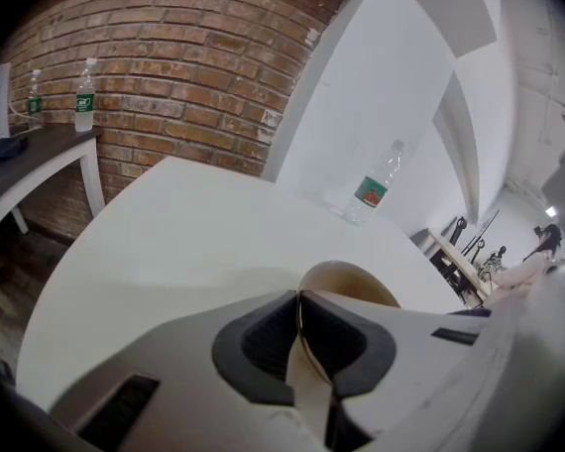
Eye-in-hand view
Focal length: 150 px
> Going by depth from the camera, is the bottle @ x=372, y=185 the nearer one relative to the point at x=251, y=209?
no
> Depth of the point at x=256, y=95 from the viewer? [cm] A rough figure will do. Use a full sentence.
The distance between the lens and the point at x=256, y=95 is 35 centimetres.
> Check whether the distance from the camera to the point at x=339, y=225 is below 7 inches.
no
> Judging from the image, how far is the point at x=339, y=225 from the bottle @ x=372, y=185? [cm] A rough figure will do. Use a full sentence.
From the point at x=339, y=225 to the bottle @ x=372, y=185 it is 12 centimetres.
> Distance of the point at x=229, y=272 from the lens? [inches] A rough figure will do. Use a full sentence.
Looking through the camera, the point at x=229, y=272 is about 6 inches away.
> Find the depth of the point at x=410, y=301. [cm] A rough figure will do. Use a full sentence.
Looking through the camera, the point at x=410, y=301 is about 21 centimetres away.
